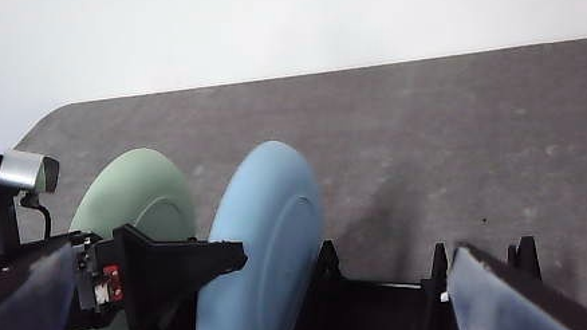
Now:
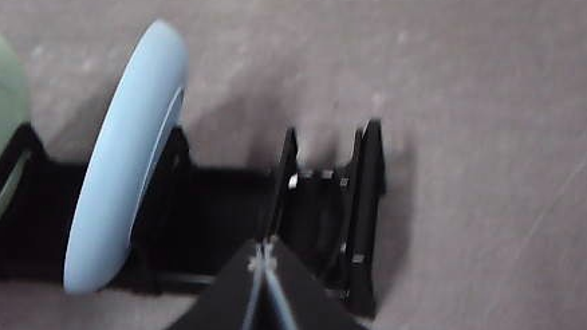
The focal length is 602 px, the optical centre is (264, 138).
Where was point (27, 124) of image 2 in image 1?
[192, 237]
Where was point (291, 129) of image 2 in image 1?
[439, 244]
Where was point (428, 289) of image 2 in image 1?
out of view
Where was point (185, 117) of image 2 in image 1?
[332, 231]
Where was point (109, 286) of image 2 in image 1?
out of view
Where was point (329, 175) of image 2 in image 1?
hidden
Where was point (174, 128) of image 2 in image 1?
[325, 241]
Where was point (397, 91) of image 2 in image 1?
[549, 206]
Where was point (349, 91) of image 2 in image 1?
[497, 206]
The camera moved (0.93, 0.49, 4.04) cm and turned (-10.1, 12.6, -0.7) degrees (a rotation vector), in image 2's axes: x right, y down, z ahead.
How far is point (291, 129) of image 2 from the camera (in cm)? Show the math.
Same point in image 1: (439, 244)
Lens distortion: small
Without the rotation = (439, 244) rotated by (10.1, -12.6, 0.7) degrees = (300, 136)
Parallax in x = 300 − 291 = 9 px, too small to triangulate
Depth ≈ 45.9 cm
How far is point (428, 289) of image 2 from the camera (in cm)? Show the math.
Same point in image 1: out of view, so can't triangulate
Depth ≈ 43.2 cm
